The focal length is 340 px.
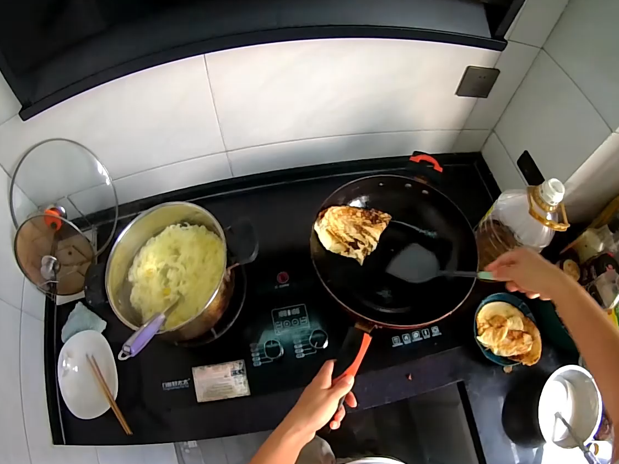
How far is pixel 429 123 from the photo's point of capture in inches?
30.83

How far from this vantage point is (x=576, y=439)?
0.47 m

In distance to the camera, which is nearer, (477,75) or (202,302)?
(202,302)

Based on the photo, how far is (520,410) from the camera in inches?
23.92

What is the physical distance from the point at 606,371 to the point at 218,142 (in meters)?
0.82

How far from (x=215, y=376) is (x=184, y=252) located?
26.6cm

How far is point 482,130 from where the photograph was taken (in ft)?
2.72

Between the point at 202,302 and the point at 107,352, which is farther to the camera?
the point at 107,352

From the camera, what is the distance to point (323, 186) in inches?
28.91

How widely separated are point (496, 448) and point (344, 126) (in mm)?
829

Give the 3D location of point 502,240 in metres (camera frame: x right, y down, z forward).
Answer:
(0.394, 0.010, 0.614)

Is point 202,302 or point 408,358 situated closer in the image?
point 202,302

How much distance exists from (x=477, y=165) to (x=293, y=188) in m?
0.57

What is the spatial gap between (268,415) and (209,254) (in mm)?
340

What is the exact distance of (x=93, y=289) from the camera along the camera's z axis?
0.55m

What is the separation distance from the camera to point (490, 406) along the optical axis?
60.5cm

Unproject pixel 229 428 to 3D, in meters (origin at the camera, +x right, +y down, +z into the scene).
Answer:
(-0.189, 0.401, 0.616)

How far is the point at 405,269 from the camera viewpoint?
0.66 m

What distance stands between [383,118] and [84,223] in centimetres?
84.0

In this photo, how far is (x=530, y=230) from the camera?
1.825 ft

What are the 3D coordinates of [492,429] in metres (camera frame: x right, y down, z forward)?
(0.392, 0.442, 0.578)
